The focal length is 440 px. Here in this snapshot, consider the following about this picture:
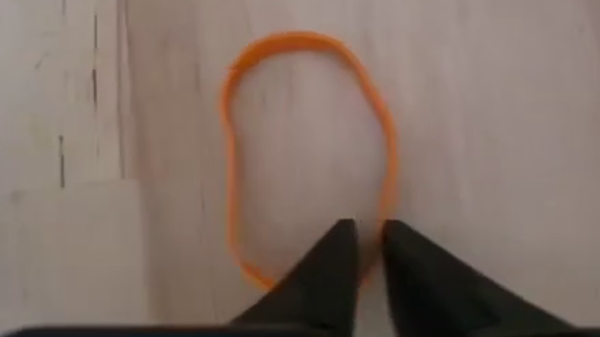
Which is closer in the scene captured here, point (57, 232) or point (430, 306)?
point (430, 306)

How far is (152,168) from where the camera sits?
11.6 centimetres

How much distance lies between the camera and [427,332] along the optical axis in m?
0.07

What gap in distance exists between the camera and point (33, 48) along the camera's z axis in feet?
0.41

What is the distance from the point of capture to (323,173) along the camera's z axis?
111 millimetres

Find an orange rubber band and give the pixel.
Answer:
(306, 150)

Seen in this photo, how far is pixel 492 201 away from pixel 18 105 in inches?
4.96

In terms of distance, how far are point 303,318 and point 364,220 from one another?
1.98 inches

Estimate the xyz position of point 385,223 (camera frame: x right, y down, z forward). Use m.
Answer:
(0.020, 0.013, 0.104)

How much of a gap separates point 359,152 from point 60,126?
0.259ft

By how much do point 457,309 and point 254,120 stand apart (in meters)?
0.07

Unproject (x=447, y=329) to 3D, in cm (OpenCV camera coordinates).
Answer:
(2.1, 2.3, 6.2)

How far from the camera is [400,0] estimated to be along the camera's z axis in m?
0.11

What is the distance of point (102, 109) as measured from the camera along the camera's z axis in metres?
0.12

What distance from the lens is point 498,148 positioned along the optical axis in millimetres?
107

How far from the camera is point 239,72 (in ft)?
0.38

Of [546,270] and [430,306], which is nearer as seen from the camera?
[430,306]

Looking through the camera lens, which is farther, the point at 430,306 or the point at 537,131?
the point at 537,131
